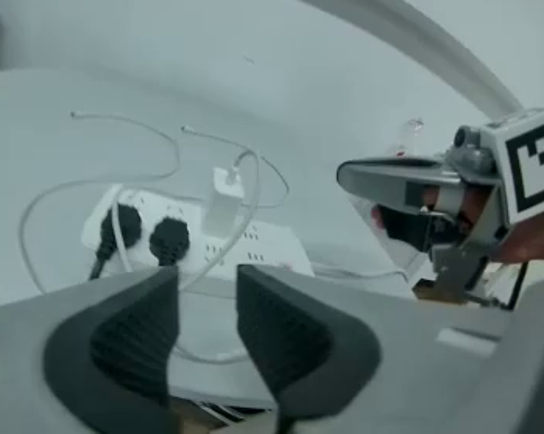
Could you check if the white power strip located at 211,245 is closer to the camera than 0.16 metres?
No.
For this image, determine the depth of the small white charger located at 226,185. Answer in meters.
0.220
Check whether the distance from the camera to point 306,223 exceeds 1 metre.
No.
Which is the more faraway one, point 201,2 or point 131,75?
point 131,75
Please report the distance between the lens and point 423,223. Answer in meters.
0.216
